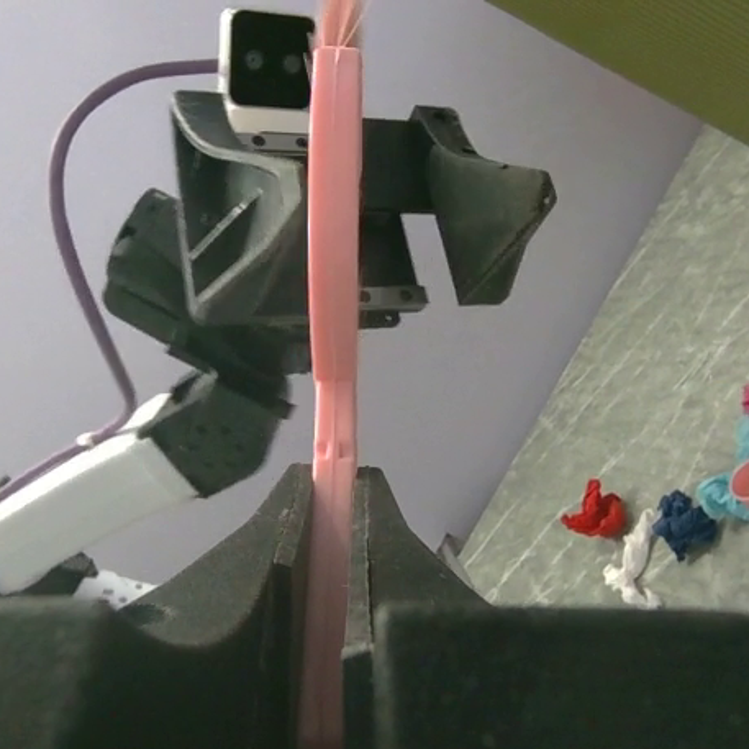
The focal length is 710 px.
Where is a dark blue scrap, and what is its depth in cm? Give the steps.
Position in the image: (682, 528)
Edge pixels: (659, 500), (703, 547)
Span in the image = sqrt((703 - 659)^2 + (547 - 500)^2) = 64 px
Physical span ≈ 4.2 cm
Distance = focal length * physical span / span in the image = 710 * 4.2 / 64 = 46.6 cm
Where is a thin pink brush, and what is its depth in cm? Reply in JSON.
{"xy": [335, 110], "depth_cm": 14.2}
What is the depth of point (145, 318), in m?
0.382
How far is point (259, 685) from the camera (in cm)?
6.1
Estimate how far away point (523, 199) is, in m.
0.255
